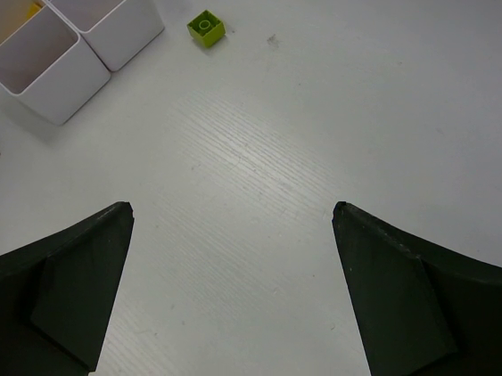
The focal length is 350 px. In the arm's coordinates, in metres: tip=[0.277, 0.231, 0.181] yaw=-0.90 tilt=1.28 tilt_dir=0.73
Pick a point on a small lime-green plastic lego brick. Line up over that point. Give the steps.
Small lime-green plastic lego brick: at (207, 28)
Spot straight below the gripper: (268, 265)
Gap right in the image ~ -0.057 m
Gap up in the image ~ 0.264 m
Image right, in the arm's axes = (cos(yaw), sin(yaw)) = (cos(-0.90), sin(-0.90)) = (0.622, -0.783)
Image up, in the arm's axes = (-sin(yaw), cos(yaw)) = (0.783, 0.622)
Move = gap right * image right + gap up * image up = -0.057 * (0.622, -0.783) + 0.264 * (0.783, 0.622) = (0.171, 0.209) m
Goal = tip + move = (0.277, 0.231) + (0.171, 0.209) = (0.448, 0.440) m
Distance to move = sqrt(0.171**2 + 0.209**2) = 0.270 m
Lined up before the move (within 0.02 m)? 0.270 >= 0.02, so no
